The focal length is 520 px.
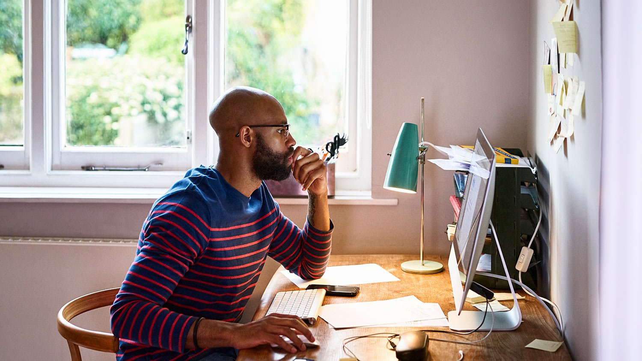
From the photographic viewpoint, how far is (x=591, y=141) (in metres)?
1.00

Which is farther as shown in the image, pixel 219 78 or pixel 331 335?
pixel 219 78

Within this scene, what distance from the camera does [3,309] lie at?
7.18ft

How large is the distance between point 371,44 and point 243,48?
24.7 inches

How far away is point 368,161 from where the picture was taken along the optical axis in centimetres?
226

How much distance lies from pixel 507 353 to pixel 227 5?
189 cm

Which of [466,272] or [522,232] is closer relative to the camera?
[466,272]

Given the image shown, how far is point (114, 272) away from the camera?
214 cm

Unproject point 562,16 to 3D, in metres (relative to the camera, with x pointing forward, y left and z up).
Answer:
(1.28, -0.59, 0.41)

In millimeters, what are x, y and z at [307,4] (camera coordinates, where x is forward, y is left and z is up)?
(2328, 60, 787)

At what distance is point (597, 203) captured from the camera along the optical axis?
0.97m

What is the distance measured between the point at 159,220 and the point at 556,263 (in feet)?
3.31

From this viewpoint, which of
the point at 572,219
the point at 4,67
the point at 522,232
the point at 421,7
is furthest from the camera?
the point at 4,67

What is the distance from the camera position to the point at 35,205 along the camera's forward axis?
2.20m

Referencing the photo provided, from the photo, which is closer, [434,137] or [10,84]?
[434,137]

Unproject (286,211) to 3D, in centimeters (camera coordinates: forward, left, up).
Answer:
(211, 14, -13)

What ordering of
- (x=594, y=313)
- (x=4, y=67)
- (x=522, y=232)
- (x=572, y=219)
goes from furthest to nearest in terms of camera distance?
(x=4, y=67)
(x=522, y=232)
(x=572, y=219)
(x=594, y=313)

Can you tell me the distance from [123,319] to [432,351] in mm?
666

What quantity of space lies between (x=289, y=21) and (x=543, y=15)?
1.11 metres

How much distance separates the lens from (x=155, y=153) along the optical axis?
240 centimetres

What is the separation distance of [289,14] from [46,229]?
4.61 ft

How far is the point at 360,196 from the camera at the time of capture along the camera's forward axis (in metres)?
2.15

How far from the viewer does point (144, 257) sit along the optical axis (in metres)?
1.18
